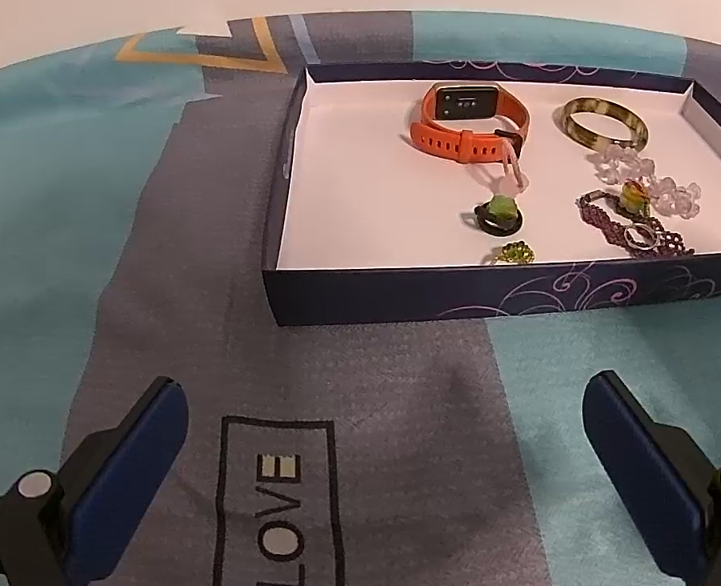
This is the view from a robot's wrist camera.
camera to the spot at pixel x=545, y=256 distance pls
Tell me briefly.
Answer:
8.4in.
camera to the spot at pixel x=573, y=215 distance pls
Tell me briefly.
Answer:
9.1in.
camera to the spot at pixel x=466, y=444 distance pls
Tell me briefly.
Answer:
6.3in.
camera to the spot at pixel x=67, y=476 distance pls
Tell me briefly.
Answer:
2.8in.
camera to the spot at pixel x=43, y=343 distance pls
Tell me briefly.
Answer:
7.4in.
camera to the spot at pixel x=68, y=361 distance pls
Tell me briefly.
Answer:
7.2in.
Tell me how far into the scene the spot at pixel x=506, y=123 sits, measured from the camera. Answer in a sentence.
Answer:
I'd say 11.4in.
